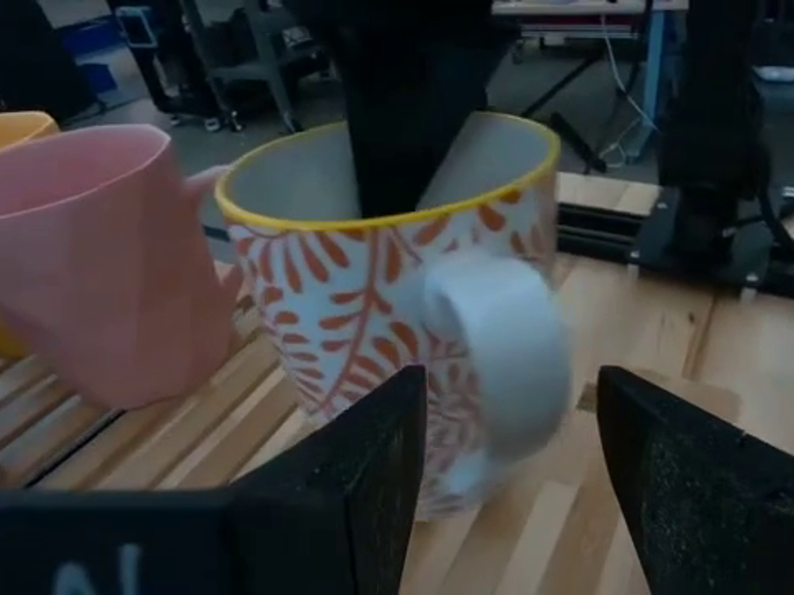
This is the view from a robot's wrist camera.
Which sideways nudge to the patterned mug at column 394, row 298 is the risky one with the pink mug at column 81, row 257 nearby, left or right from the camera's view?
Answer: left
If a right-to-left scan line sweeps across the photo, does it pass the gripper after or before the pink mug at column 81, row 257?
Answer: before
